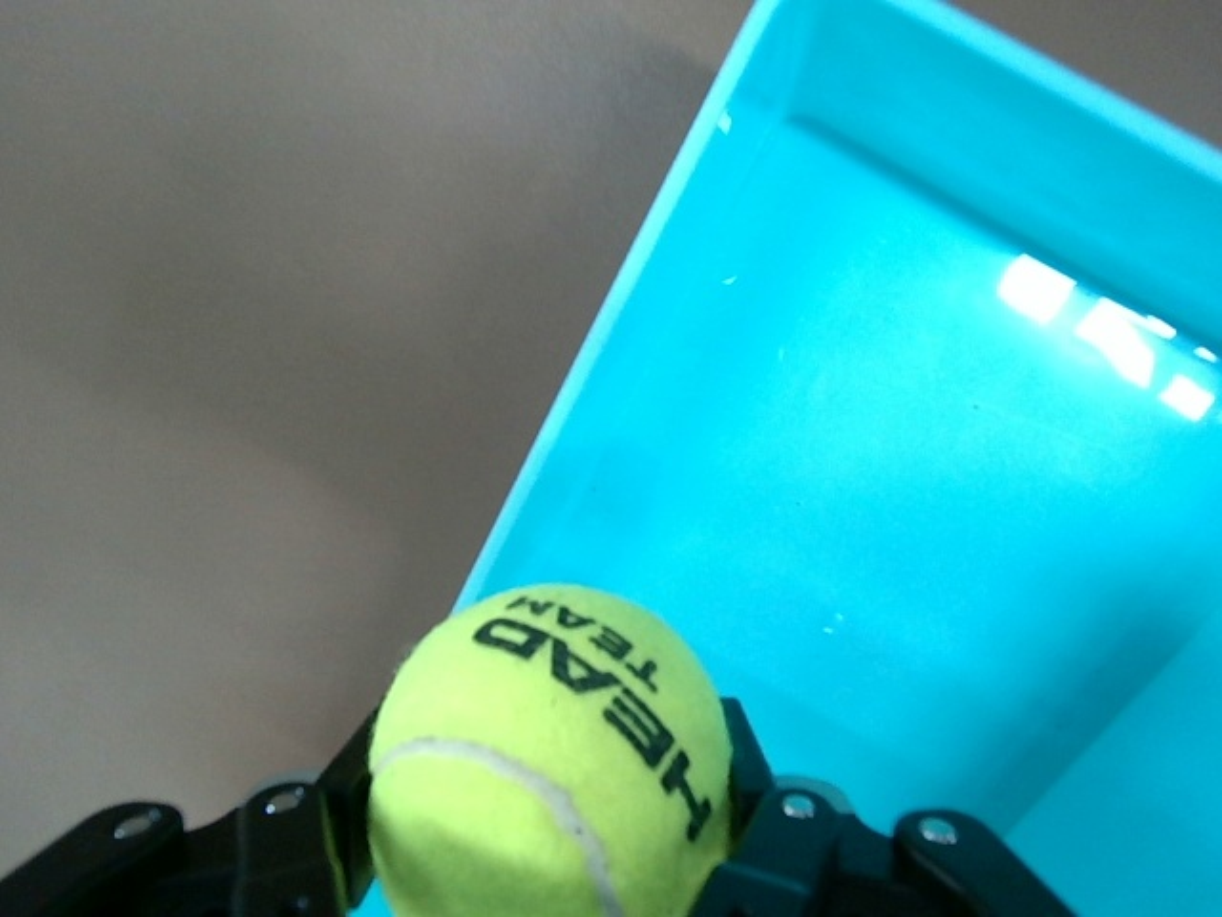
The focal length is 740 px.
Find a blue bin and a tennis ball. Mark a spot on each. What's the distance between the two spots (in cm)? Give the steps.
Blue bin: pixel (884, 425), depth: about 26.5 cm
Tennis ball: pixel (548, 749), depth: about 10.8 cm
Offset in the image plane: about 12.0 cm
Depth offset = 26.5 - 10.8 = 15.7 cm
Distance = sqrt(offset in the image plane^2 + depth offset^2) = sqrt(12.0^2 + 15.7^2) = 19.8 cm
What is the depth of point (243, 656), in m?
0.340
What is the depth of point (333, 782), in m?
0.122
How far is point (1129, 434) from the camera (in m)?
0.252
